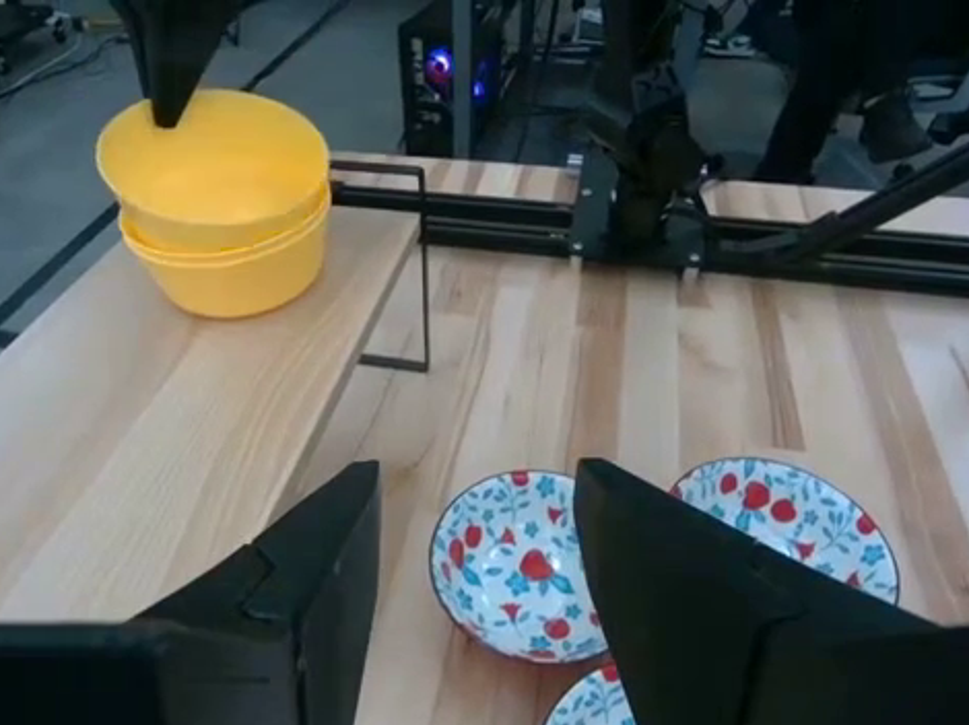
closest to claw, the patterned bowl at pixel <508, 559> or the floral mini bowl at pixel <576, 711>	the floral mini bowl
L/R offset from the gripper to the plain yellow bowl at pixel <234, 287>	left by 0.113 m
the plain yellow bowl at pixel <234, 287> offset from the fingertips along pointing direction	0.257 m
